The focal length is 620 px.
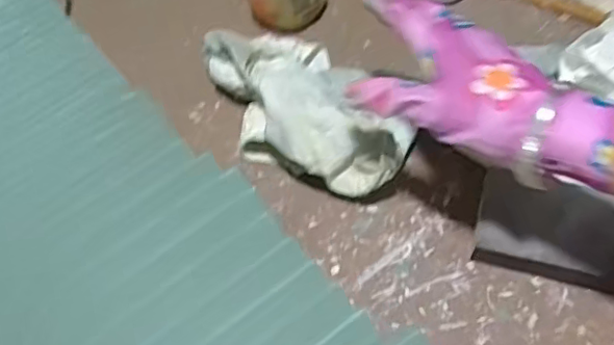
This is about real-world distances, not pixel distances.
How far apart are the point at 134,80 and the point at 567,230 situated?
372 mm

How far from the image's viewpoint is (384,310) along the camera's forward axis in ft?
1.401

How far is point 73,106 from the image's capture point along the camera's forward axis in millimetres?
402

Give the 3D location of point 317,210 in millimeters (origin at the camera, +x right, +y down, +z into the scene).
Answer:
(8, 29, 473)

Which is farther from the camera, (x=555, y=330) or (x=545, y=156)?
(x=555, y=330)

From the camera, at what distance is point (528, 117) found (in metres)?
0.338

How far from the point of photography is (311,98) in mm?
462

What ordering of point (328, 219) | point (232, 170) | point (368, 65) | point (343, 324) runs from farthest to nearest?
1. point (368, 65)
2. point (328, 219)
3. point (232, 170)
4. point (343, 324)

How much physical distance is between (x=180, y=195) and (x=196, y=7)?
0.925 ft

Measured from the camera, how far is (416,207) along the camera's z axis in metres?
0.468

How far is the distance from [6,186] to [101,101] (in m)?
0.078

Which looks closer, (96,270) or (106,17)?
(96,270)

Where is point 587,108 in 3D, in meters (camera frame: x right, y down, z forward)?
(0.150, -0.034, 0.331)

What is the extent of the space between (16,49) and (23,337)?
21.2cm

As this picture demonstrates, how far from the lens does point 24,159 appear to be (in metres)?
0.382

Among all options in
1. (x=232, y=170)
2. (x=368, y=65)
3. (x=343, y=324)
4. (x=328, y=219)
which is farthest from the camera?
(x=368, y=65)

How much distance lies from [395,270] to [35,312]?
23.6cm

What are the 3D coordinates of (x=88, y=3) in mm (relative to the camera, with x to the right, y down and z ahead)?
(-214, -166, 606)

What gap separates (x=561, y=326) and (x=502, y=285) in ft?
0.150

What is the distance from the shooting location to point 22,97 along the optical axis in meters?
0.412

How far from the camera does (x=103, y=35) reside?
573mm

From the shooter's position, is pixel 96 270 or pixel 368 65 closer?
pixel 96 270

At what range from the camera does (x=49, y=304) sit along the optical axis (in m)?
0.333
